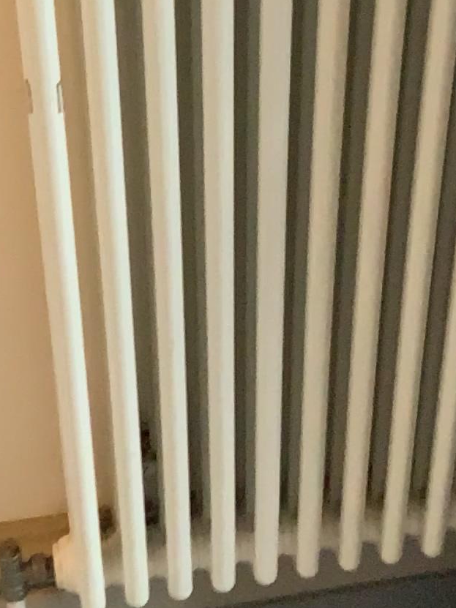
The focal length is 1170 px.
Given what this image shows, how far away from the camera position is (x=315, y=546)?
4.13 ft

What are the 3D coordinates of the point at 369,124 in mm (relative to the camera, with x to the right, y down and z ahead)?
(117, -149, 966)

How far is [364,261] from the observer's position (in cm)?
108

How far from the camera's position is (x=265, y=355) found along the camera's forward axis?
1.11 meters

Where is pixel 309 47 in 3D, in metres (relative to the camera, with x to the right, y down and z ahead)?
(0.07, -0.21, 0.95)

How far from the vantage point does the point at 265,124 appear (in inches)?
38.2

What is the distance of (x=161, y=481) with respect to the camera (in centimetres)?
116

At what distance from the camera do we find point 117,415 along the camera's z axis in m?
1.11

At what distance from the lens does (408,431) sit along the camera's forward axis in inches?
47.4

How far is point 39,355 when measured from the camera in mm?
1199

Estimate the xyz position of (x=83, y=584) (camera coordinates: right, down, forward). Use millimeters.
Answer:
(-153, 295, 1257)

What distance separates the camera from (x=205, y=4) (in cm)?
87
